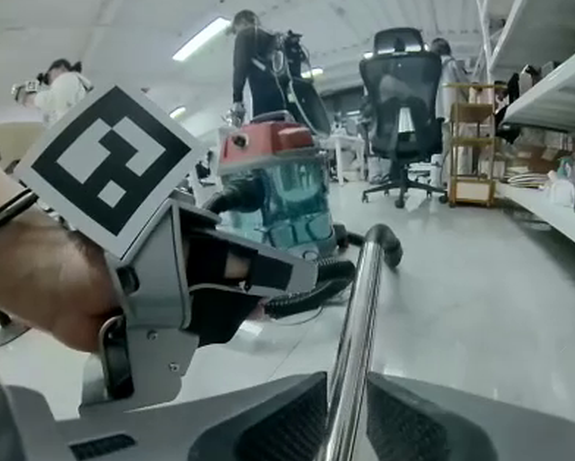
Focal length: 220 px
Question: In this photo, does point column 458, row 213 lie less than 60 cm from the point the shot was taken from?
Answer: no

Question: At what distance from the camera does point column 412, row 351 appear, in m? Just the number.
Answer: 0.296

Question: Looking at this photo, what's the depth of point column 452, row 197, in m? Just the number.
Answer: 1.206

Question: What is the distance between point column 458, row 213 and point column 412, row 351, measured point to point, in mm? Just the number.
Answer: 1114

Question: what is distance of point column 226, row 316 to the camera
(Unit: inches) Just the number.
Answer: 6.5

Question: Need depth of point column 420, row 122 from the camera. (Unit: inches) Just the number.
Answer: 47.2

